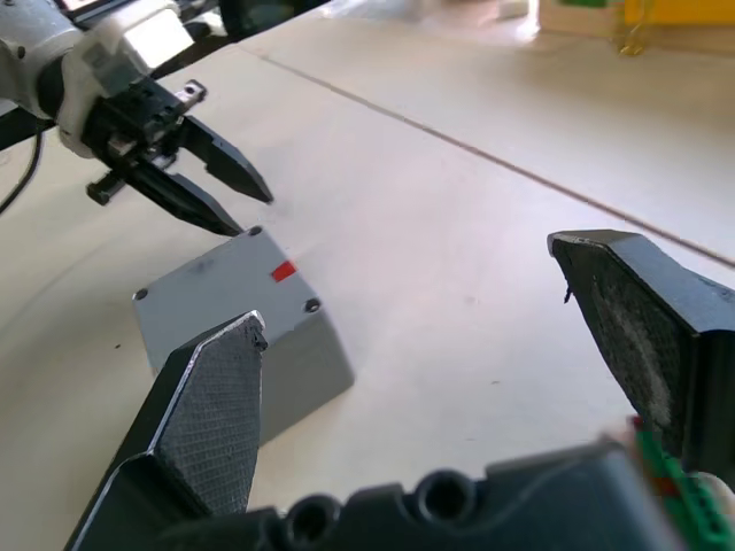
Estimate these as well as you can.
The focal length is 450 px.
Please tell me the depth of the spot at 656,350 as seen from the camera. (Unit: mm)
66 millimetres
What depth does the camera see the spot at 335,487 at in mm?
180 millimetres
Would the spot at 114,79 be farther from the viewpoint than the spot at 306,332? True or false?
true
